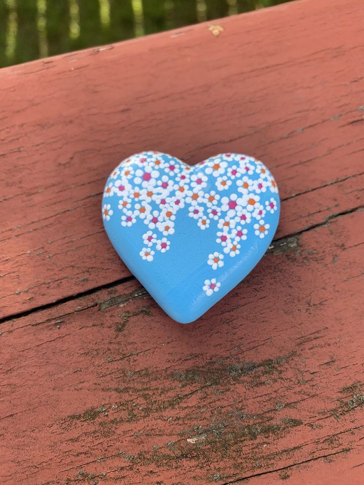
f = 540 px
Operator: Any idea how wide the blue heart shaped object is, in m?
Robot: ~0.067 metres.
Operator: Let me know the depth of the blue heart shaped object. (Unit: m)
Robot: ~0.211 metres.
